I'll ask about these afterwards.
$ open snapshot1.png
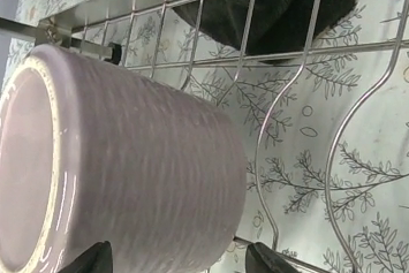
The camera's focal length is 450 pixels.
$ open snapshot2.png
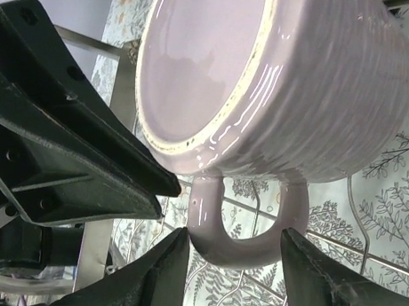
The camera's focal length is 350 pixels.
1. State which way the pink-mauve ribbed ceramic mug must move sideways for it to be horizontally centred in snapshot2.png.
Left.
